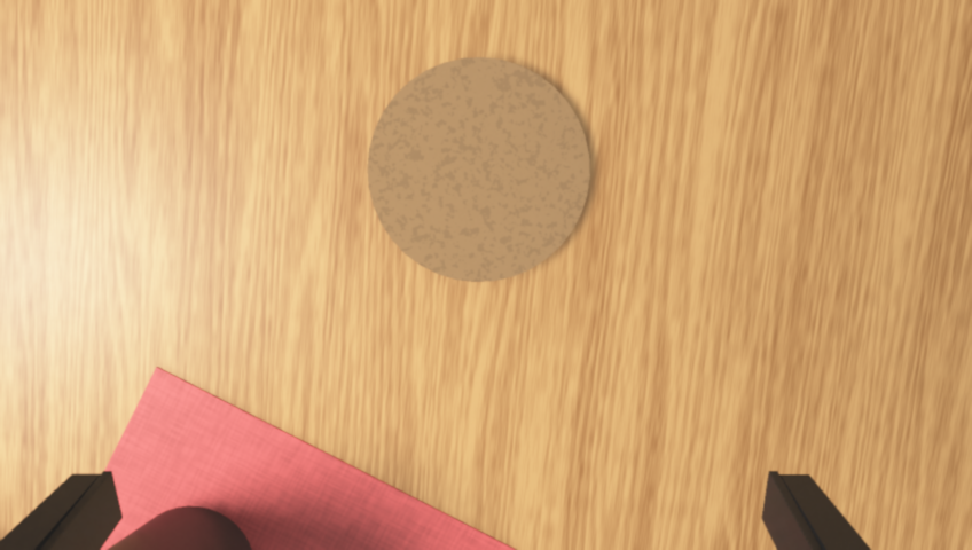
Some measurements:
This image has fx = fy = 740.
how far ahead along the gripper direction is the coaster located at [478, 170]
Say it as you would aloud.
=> two hundred twenty millimetres
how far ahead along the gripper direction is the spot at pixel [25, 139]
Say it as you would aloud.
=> two hundred twenty-two millimetres
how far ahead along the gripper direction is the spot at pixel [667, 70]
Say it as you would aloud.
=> two hundred thirty-seven millimetres
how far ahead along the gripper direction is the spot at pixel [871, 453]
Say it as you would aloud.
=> one hundred ninety-six millimetres
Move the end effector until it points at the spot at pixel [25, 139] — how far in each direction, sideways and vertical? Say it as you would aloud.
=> left by one hundred ninety-eight millimetres; up by thirteen millimetres
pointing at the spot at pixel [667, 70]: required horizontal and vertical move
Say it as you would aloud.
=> right by eighty-three millimetres; up by forty-one millimetres
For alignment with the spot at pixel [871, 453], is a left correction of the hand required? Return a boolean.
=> false
